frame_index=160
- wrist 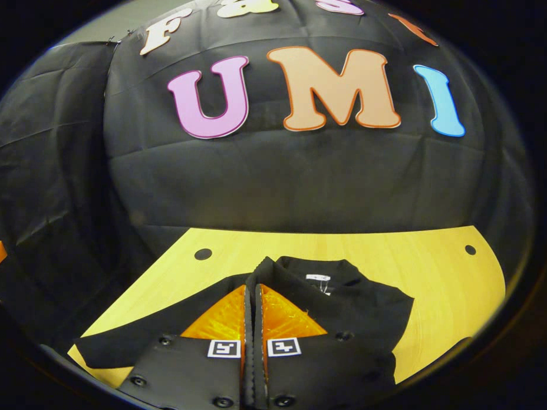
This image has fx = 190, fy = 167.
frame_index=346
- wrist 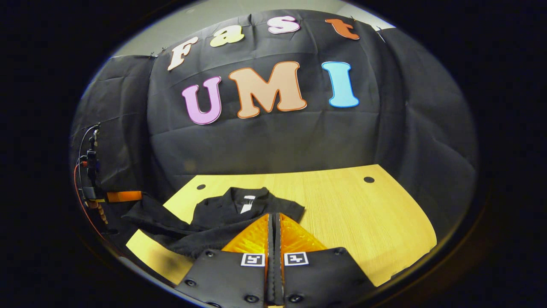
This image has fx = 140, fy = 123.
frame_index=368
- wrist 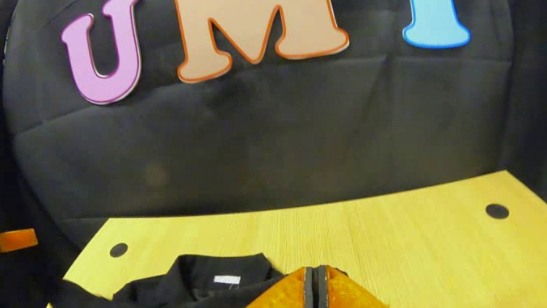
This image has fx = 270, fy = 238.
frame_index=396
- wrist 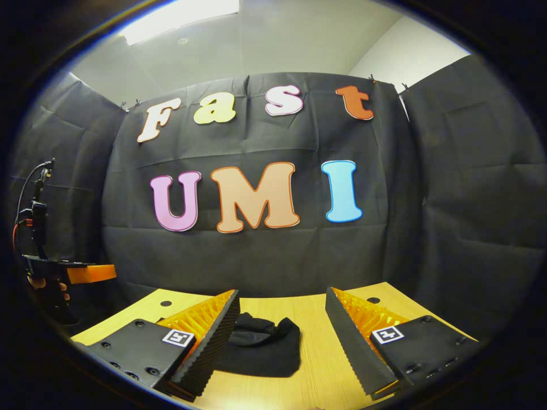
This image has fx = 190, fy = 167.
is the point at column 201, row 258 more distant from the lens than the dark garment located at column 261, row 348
yes
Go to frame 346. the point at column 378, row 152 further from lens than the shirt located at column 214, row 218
yes
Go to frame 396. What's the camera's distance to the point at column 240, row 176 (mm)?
801 millimeters
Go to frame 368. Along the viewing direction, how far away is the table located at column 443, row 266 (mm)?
311 millimeters
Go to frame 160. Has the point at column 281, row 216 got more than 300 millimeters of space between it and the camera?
yes
